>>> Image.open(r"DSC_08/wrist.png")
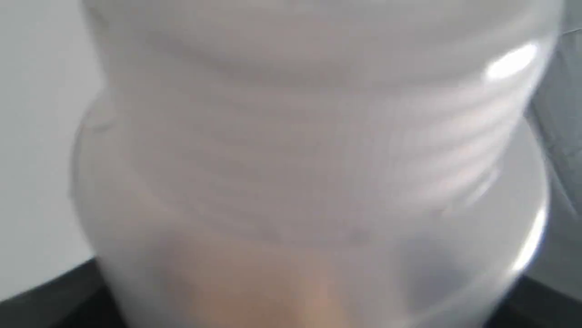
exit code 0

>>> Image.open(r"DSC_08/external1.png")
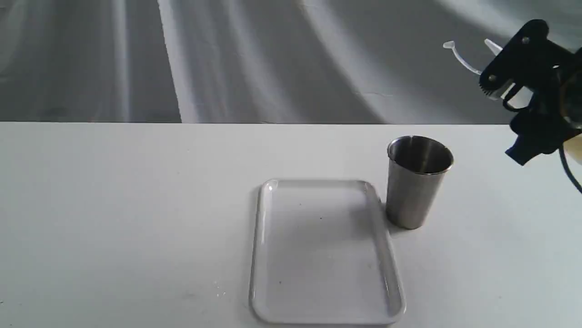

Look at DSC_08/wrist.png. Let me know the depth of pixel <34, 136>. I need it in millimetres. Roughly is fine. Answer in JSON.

{"value_mm": 273}

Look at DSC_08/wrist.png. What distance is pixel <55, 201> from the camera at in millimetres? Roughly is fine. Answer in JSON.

{"value_mm": 276}

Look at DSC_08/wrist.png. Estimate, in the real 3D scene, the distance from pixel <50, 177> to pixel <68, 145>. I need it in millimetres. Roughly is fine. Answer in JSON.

{"value_mm": 26}

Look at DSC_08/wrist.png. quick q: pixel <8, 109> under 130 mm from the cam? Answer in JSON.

{"value": false}

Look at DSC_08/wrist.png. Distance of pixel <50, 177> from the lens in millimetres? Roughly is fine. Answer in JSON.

{"value_mm": 276}

